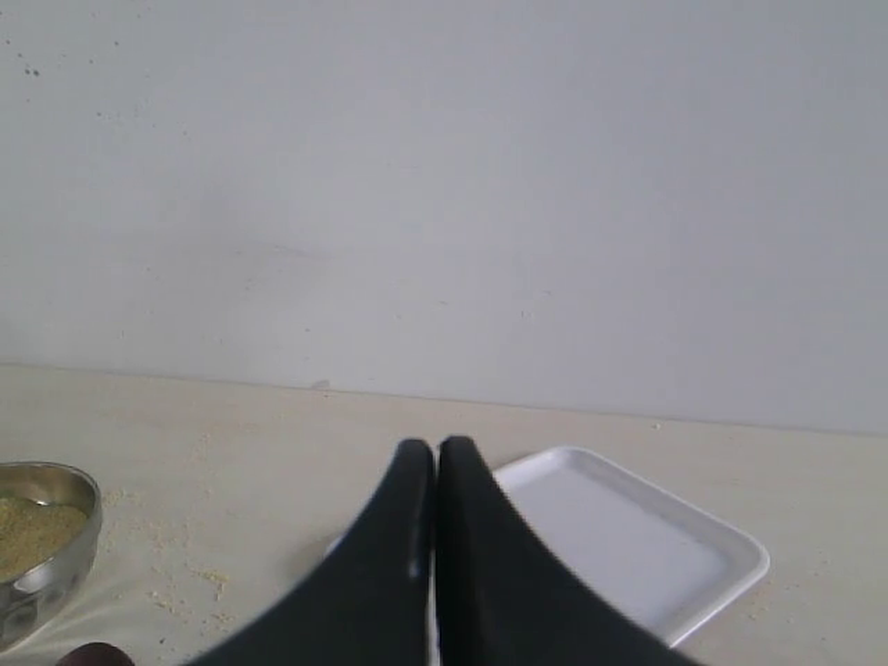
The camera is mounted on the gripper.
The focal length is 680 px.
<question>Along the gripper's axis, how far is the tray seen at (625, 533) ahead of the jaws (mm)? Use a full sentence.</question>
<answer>The along-axis distance from the fingertips to the tray seen at (625, 533) works out to 315 millimeters.</answer>
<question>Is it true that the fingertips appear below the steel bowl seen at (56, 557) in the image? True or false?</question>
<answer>False.</answer>
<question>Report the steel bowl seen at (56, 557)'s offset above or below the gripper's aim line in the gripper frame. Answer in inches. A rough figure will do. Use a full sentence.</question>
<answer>The TCP, moving up or down in the gripper's own frame to center on the steel bowl seen at (56, 557), needs to go 7 inches down.</answer>
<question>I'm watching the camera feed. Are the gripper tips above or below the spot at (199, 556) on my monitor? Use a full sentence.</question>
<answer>In the picture, the gripper tips are above the spot at (199, 556).</answer>
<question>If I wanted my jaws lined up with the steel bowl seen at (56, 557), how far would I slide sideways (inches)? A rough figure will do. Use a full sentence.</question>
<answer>Taken left-right from the claw, the steel bowl seen at (56, 557) is located 8 inches to the left.</answer>
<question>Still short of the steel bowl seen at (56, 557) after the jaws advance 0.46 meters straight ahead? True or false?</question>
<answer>False.</answer>
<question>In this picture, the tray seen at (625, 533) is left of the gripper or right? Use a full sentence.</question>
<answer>Aligning the TCP with the tray seen at (625, 533) requires a shift to the right.</answer>
